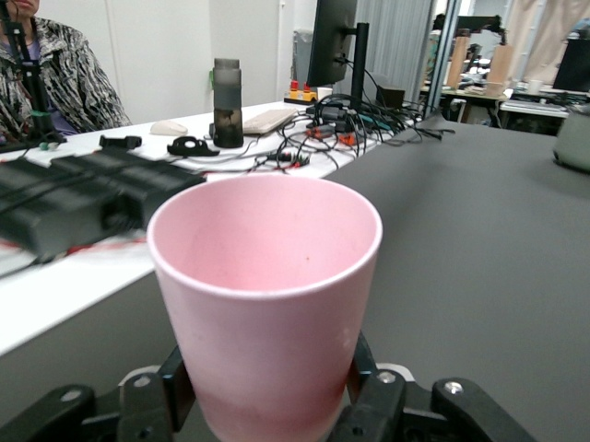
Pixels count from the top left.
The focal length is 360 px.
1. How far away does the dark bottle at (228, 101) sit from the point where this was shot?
882 millimetres
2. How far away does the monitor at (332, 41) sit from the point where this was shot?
1054 millimetres
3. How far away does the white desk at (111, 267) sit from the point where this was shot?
417 millimetres
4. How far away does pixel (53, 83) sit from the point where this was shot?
1253 millimetres
